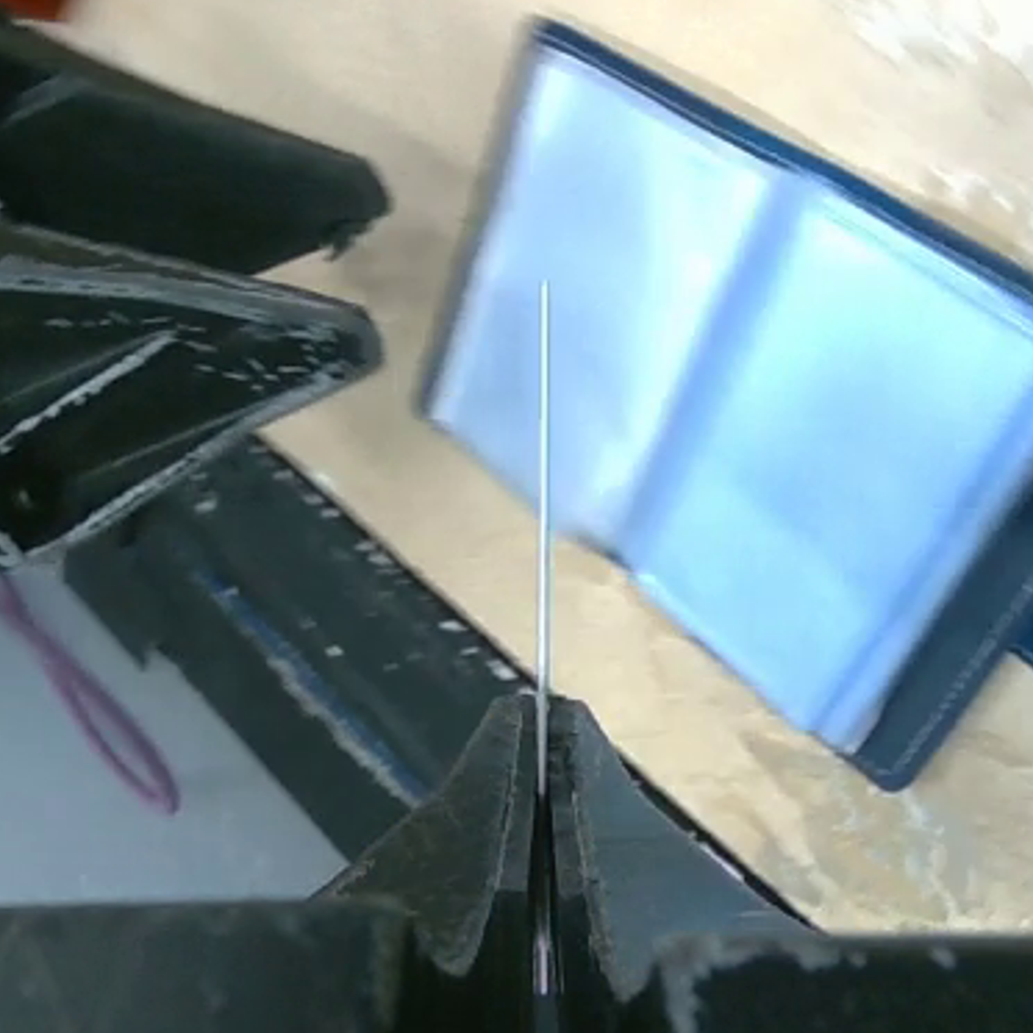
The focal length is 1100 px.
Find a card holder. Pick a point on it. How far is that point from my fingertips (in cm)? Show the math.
Where the fingertips would meet: at (544, 723), depth ≈ 14.9 cm
Card holder: at (745, 290), depth ≈ 21.9 cm
Ahead = object depth - fingertip depth = 21.9 - 14.9 = 7.0 cm
Right of the fingertips ≈ 4.0 cm
Down from the fingertips ≈ -7.8 cm
Total distance = √(ahead² + right² + down²) = √(7.0² + 4.0² + (-7.8)²) = 11.2 cm
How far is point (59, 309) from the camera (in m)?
0.18
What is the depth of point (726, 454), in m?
0.23
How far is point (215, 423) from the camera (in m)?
0.20
